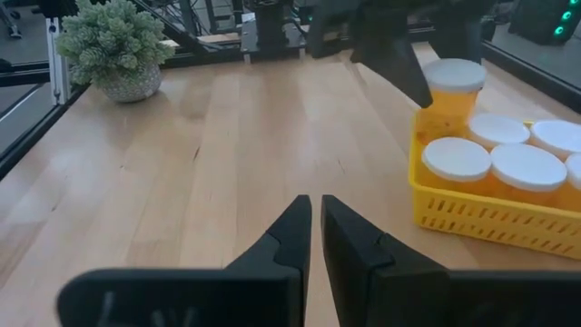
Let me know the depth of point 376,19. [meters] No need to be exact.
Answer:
0.22 m.
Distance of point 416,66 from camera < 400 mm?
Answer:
Yes.
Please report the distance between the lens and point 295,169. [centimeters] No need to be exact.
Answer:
32 cm.
